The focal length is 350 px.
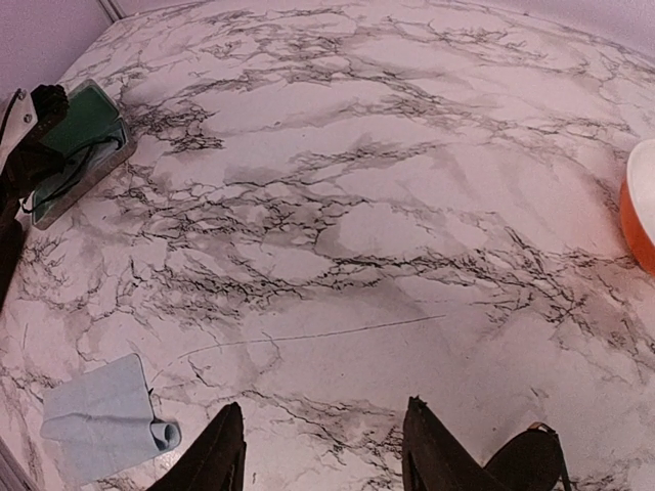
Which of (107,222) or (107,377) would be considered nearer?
(107,377)

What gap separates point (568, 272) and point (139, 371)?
323mm

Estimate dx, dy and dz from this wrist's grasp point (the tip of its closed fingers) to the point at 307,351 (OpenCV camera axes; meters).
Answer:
(-0.009, 0.018, 0.127)

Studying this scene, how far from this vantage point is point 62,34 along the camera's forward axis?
21.41 inches

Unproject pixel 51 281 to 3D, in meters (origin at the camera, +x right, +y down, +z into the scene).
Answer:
(-0.281, 0.041, 0.297)

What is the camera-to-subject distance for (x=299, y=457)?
0.191m

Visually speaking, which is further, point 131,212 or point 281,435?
point 131,212

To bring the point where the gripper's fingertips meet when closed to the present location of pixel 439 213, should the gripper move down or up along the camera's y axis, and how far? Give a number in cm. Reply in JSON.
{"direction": "up", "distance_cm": 7.3}

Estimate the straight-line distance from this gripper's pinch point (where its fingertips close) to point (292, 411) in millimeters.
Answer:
125

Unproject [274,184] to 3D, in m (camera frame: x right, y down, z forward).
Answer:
(-0.036, -0.048, 0.285)

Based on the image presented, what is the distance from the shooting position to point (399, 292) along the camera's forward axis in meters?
0.226

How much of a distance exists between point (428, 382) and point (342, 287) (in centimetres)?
8.4

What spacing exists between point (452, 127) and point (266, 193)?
0.167 meters

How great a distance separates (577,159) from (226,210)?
0.302m

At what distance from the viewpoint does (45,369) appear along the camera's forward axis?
253mm

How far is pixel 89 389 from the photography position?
0.772ft

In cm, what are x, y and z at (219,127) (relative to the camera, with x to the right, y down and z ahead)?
(-10.0, -11.6, 33.3)

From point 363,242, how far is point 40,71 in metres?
0.778

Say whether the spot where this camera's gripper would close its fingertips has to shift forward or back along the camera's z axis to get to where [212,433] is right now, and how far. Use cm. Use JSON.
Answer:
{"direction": "back", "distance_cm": 1.9}

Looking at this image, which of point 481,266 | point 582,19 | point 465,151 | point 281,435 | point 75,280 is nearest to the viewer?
point 281,435

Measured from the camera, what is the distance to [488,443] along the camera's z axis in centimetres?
17.1

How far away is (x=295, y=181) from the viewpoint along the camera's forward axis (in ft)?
0.927

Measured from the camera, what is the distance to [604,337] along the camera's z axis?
178 millimetres

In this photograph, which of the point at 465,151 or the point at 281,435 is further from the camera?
the point at 465,151

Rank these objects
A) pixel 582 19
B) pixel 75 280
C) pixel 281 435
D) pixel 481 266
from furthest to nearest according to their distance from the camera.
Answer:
1. pixel 582 19
2. pixel 75 280
3. pixel 481 266
4. pixel 281 435

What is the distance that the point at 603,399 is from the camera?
161 mm

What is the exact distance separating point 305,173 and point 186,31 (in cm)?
39.0
